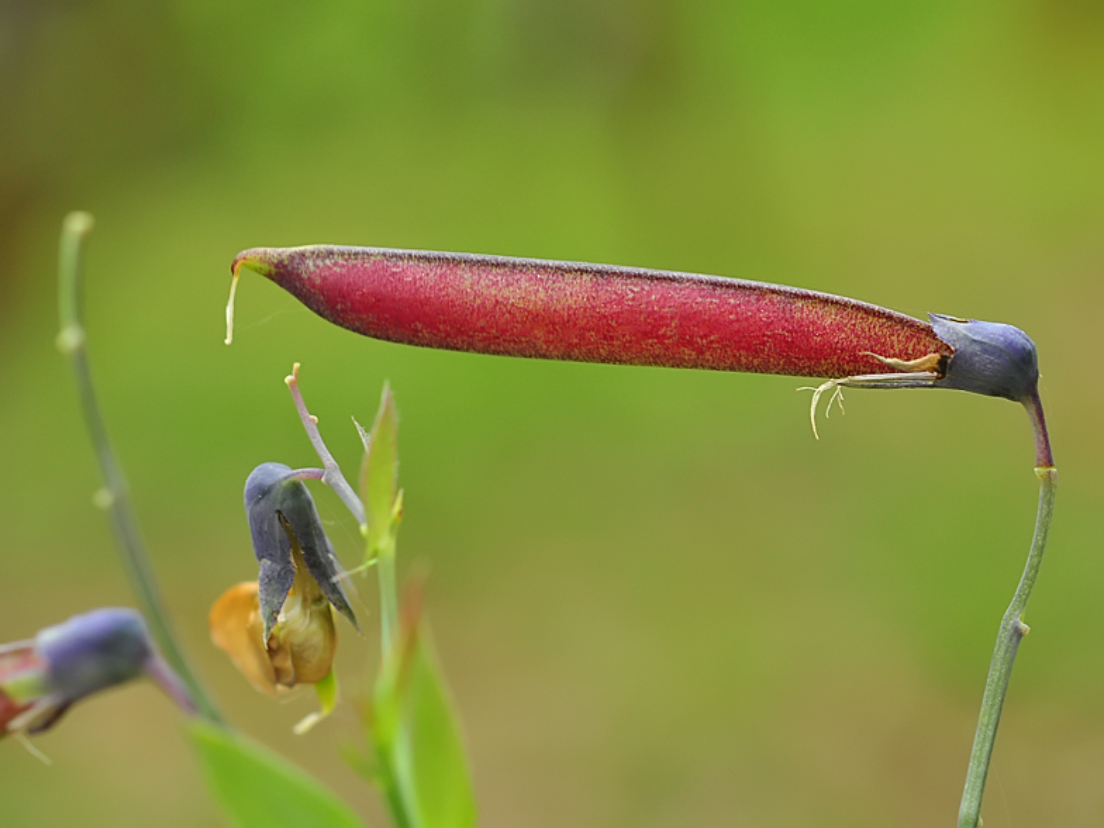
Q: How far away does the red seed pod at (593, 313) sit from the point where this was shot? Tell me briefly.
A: Looks like 3.7 in.
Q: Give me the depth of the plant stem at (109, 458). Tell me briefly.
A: Roughly 3.4 in.
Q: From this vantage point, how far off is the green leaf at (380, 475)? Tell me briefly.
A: Somewhere near 3.5 in.
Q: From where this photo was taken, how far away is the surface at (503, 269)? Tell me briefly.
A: 3.8 in, roughly.
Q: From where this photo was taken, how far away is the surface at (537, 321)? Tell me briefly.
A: 3.7 in, roughly.
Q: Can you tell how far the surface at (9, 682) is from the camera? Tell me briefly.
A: Roughly 3.4 in from the viewpoint.
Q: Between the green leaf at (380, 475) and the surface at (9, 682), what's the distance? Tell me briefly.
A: It comes to 0.9 in.
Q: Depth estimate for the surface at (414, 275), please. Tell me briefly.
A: The camera is 3.7 in from the surface at (414, 275).
